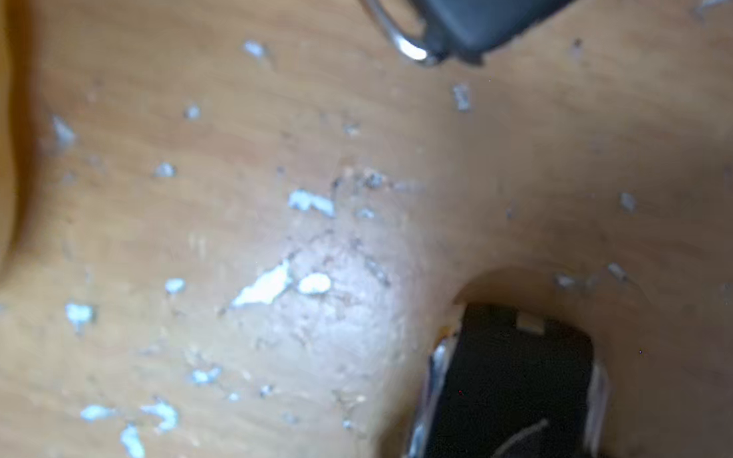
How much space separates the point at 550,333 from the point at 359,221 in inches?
1.55

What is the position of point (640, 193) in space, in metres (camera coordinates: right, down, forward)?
(0.047, -0.006, 0.069)

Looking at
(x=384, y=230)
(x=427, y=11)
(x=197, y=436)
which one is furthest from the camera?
(x=197, y=436)

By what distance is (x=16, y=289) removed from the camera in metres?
0.112

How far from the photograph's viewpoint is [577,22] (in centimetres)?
6.5

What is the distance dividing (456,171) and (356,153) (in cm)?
1.8

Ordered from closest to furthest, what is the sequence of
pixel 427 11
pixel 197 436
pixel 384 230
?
pixel 427 11
pixel 384 230
pixel 197 436

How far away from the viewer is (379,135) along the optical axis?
0.263ft

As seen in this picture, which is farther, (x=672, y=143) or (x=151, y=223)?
(x=151, y=223)

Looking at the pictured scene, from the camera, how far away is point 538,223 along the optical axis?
0.076m

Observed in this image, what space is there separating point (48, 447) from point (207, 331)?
0.173ft

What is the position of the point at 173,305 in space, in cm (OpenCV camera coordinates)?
(-3.7, 1.4, 10.3)

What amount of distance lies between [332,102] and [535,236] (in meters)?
0.042

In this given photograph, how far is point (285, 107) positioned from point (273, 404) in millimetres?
59

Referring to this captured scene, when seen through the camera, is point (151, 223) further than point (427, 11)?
Yes

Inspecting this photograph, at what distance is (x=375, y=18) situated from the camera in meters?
0.067

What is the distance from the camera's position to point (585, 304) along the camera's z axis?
77 mm

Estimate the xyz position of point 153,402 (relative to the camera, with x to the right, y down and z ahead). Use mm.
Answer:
(-44, 36, 112)

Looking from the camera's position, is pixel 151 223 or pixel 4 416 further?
pixel 4 416

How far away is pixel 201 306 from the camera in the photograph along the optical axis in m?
0.101

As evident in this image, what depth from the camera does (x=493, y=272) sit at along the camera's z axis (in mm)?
81

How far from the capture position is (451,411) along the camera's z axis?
7.4cm
